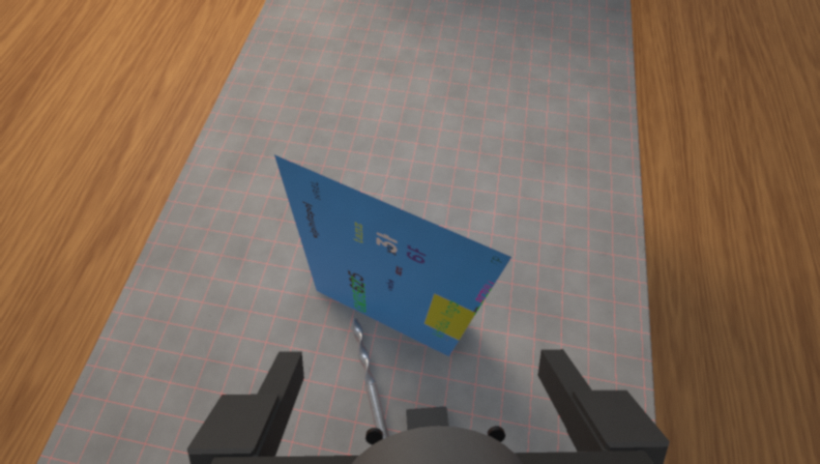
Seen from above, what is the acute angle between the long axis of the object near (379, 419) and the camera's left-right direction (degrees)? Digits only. 73
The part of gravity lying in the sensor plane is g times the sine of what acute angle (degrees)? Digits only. 23
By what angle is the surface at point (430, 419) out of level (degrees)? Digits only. 0
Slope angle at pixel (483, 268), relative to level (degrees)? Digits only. 78
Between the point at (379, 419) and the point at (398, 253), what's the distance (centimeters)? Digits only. 17
